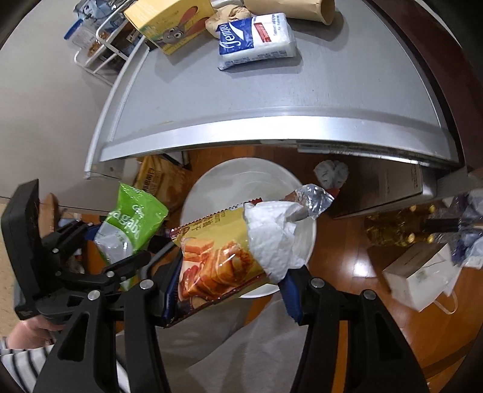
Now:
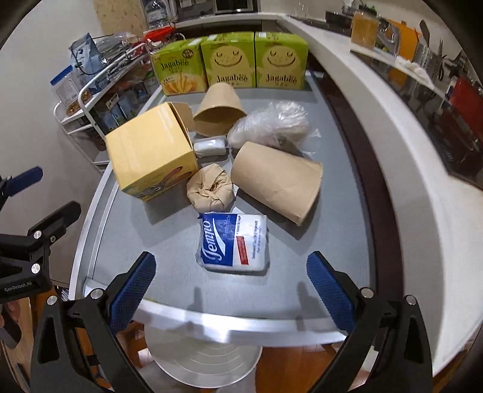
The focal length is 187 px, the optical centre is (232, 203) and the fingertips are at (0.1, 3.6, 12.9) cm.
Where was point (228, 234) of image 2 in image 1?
[245, 24]
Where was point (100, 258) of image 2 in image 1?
[122, 118]
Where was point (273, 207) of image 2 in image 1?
[291, 14]
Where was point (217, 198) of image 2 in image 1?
[234, 18]
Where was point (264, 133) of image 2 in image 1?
out of view
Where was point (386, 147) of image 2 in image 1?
out of view
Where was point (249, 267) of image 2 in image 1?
[273, 44]
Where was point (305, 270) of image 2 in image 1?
[346, 62]
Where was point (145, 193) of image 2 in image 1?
[165, 38]
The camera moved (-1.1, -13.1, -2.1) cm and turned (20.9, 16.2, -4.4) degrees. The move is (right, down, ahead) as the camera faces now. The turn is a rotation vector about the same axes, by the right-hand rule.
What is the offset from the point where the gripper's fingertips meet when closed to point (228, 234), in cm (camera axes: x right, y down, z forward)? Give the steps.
Match in image 1: (245, 24)
Lens distortion: too large to triangulate
Depth ≈ 16.9 cm
Right of the camera = (x - centre x) × depth / focal length = (228 - 232) × 16.9 / 187 = -0.4 cm
Down from the camera = (y - centre y) × depth / focal length = (234 - 203) × 16.9 / 187 = 2.8 cm
Offset = (right, down, depth) - fingertips = (-0.4, 2.8, 16.9) - (0.1, 3.6, 12.9) = (-0.5, -0.8, 4.0) cm
Between the fingers? no
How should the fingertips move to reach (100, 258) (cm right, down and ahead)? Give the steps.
Match in image 1: (122, 118)
Lens distortion: too large to triangulate
Depth ≈ 20.1 cm
Right of the camera ≈ -18.2 cm
Down from the camera ≈ 7.5 cm
Offset = (right, down, depth) - fingertips = (-18.2, 7.5, 20.1) - (0.1, 3.6, 12.9) = (-18.3, 3.9, 7.2) cm
Between the fingers? no
